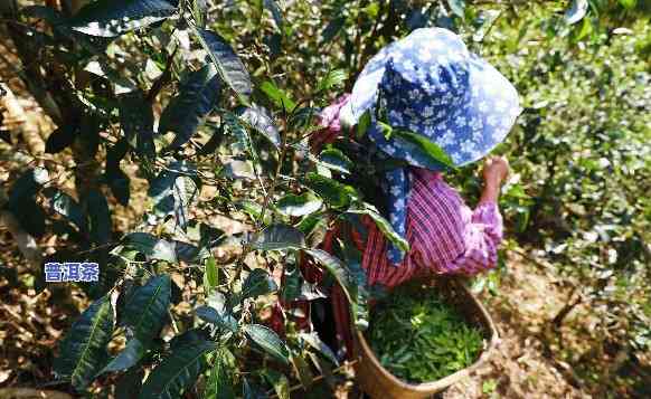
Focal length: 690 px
I'm wondering how far the blue floral bucket hat @ column 431, row 106 is from the basket rim @ column 444, row 379. Report lengths in meters. Leave out the unit. -> 0.71
How far would I have to move to get from point column 408, row 67 to point column 399, row 316 in a straight line, in meters? Leave out the unit. -> 0.81
Report the point-to-point distance between point column 10, row 341 and point column 626, row 72. Report lengths in meters. Leave out the unit. -> 2.15
